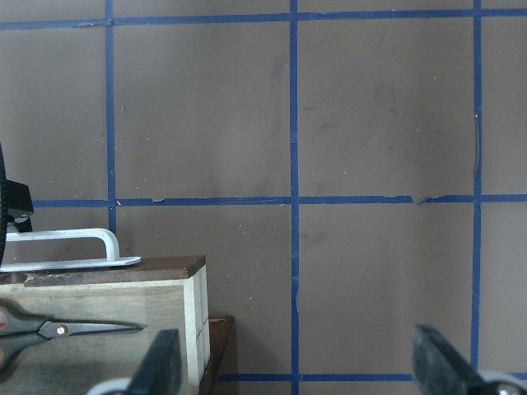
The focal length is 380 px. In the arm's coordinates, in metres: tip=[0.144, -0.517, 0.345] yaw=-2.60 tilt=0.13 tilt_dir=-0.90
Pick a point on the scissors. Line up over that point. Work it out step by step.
Scissors: pixel (22, 329)
Spot straight below the gripper: (281, 249)
Gap right in the picture ~ -0.228 m
Gap up in the picture ~ -0.046 m
Picture right, in the arm's axes = (cos(yaw), sin(yaw)) = (cos(-2.60), sin(-2.60)) = (-0.857, -0.516)
Picture up, in the arm's axes = (-sin(yaw), cos(yaw)) = (0.516, -0.857)
Move = gap right * picture right + gap up * picture up = -0.228 * (-0.857, -0.516) + (-0.046) * (0.516, -0.857) = (0.172, 0.157) m
Goal = tip + move = (0.144, -0.517) + (0.172, 0.157) = (0.316, -0.360) m
Length of the move = sqrt(0.172**2 + 0.157**2) = 0.233 m
Lined up to begin with (within 0.02 m)? 0.233 >= 0.02, so no
